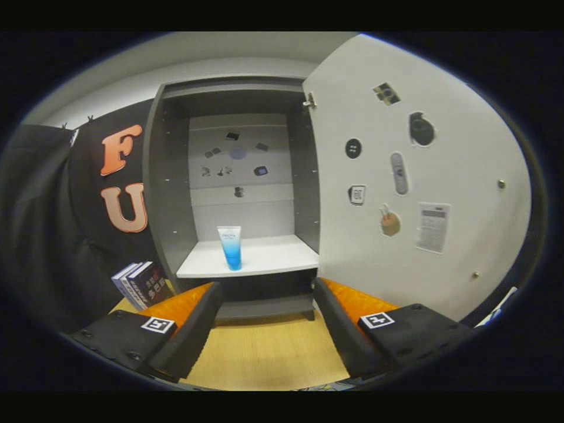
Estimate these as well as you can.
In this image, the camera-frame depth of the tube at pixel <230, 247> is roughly 0.418 meters.
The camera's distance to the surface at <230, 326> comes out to 0.554 meters.
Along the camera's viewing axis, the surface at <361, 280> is 0.330 meters out.
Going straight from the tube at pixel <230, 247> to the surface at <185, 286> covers 0.198 meters.
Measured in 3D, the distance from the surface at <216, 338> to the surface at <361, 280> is 0.519 meters.
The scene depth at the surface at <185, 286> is 0.433 meters.
